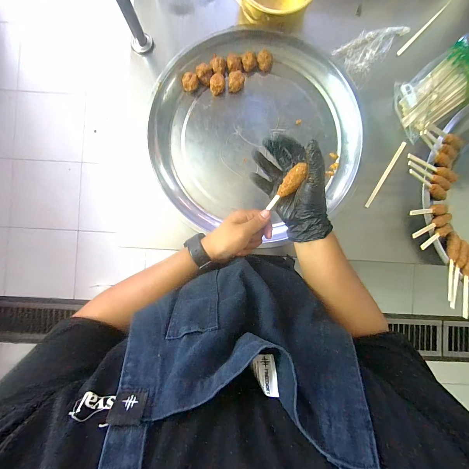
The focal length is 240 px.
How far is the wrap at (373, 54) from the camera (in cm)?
55.4
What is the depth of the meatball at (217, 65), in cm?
53.7
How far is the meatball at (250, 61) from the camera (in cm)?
53.5
